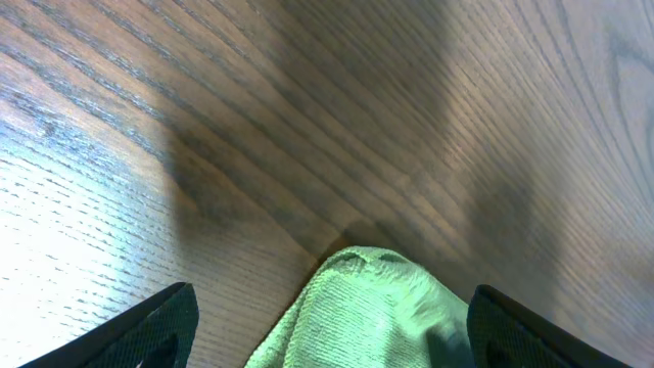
**how far ahead of the gripper tips is the lime-green cloth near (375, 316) along its axis
Tell me briefly.**
Approx. 61 mm.

**Camera view: the lime-green cloth left or right of the gripper? Tell me briefly.**
Should be right.

**Is the lime-green cloth higher or lower than the gripper's aim point in the wrist camera, and by what distance? Tell me briefly.**
Target offset 73 mm down.

